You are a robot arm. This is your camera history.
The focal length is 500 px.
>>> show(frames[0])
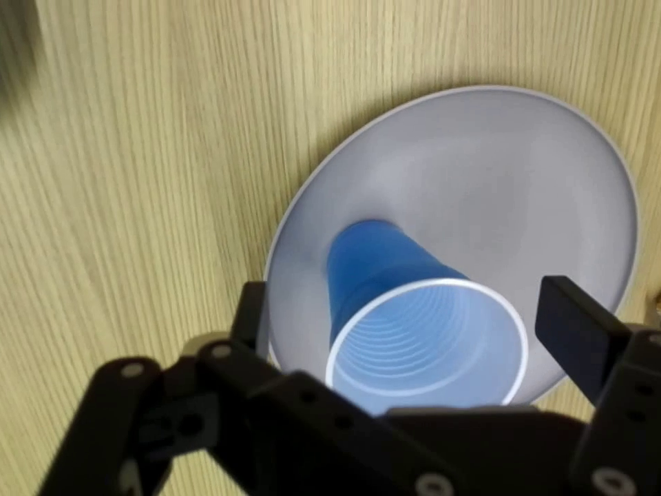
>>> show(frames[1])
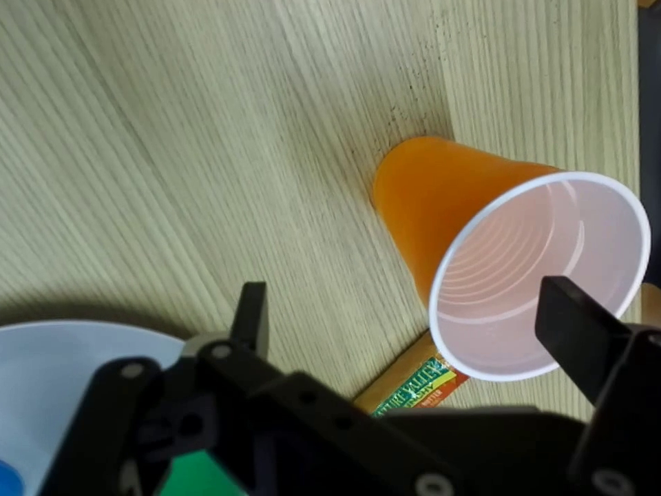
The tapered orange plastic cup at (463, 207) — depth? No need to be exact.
Depth: 190 millimeters.
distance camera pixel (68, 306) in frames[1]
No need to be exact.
Pixel (68, 306) in frames[1] sits about 279 millimeters away.
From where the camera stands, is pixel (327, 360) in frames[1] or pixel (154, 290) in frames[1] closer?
Pixel (154, 290) in frames[1], I think.
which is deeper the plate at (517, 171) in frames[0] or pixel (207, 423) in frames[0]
The more distant is the plate at (517, 171) in frames[0].
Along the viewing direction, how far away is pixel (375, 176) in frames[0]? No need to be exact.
The depth is 311 millimeters.
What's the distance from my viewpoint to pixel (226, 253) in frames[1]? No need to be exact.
289 millimeters from the camera.
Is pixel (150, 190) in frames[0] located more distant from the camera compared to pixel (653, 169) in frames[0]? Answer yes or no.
no
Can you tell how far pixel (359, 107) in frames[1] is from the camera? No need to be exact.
270 millimeters or so.
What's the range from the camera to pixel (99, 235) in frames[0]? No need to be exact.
Estimated at 292 millimeters.
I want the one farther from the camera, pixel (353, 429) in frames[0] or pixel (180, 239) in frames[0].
Pixel (180, 239) in frames[0] sits farther back.
